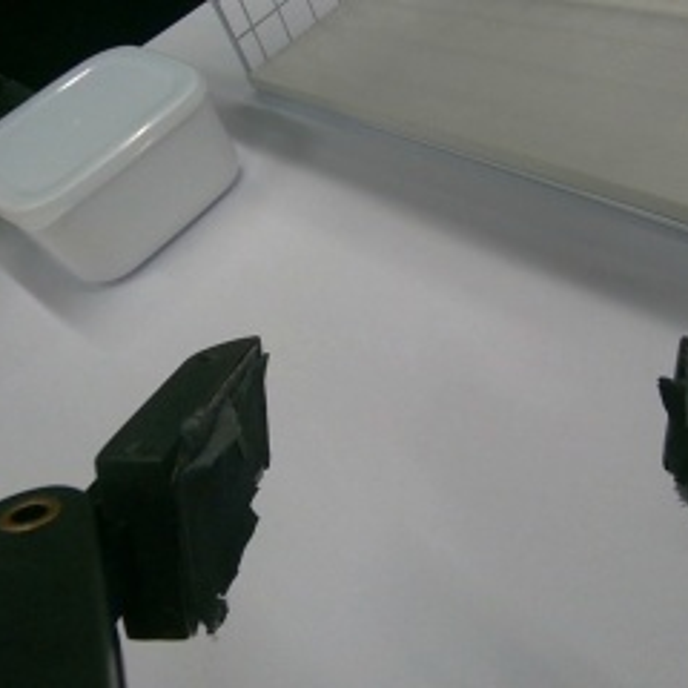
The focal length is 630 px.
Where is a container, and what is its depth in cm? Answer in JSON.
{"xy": [101, 153], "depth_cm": 30.2}
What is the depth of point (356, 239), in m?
0.31
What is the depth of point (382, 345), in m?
0.27
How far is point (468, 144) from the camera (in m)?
0.32
